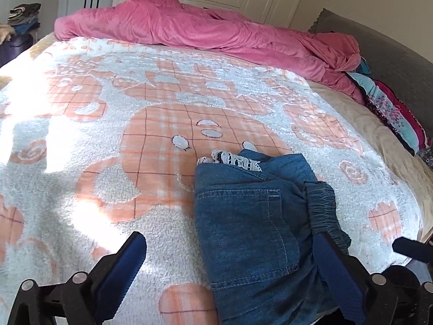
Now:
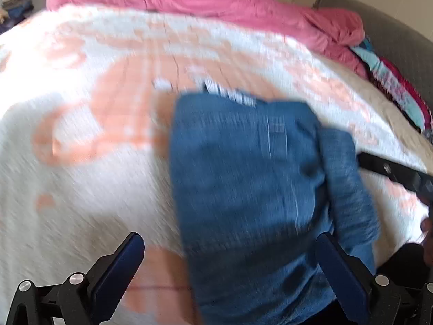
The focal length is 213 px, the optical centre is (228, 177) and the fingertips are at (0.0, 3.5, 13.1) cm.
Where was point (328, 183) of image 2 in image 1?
[311, 237]
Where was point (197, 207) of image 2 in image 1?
[219, 259]
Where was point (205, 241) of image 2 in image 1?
[226, 281]
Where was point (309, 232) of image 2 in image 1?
[298, 272]
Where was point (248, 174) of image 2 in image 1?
[253, 233]
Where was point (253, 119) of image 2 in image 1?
[257, 190]
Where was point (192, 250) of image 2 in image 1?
[218, 287]
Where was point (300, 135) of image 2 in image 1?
[292, 199]
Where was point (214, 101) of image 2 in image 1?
[226, 170]
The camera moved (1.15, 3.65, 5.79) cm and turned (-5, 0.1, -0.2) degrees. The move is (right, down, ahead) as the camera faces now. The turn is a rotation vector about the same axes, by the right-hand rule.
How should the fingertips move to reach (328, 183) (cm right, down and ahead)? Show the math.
Same point in image 1: (311, 237)
Lens distortion: too large to triangulate
Depth by eye ~ 13.5 cm
Right of the camera ~ 6.9 cm
Down from the camera ~ 0.4 cm
Offset = (right, down, depth) - fingertips = (6.9, 0.4, 13.5) - (0.0, 3.5, 13.1) = (6.9, -3.1, 0.4) cm
Would the fingertips close on that exact spot? no
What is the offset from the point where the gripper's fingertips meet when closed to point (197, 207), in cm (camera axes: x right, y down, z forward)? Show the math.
Same point in image 1: (219, 259)
Lens distortion: too large to triangulate
Depth by eye ~ 12.5 cm
Right of the camera = (x - centre x) * depth / focal length = (197 - 228) * 12.5 / 213 = -1.8 cm
Down from the camera = (y - centre y) * depth / focal length = (207 - 177) * 12.5 / 213 = 1.8 cm
Offset = (right, down, depth) - fingertips = (-1.8, 1.8, 12.5) - (0.0, 3.5, 13.1) = (-1.8, -1.7, -0.6) cm
Would the fingertips close on that exact spot? maybe
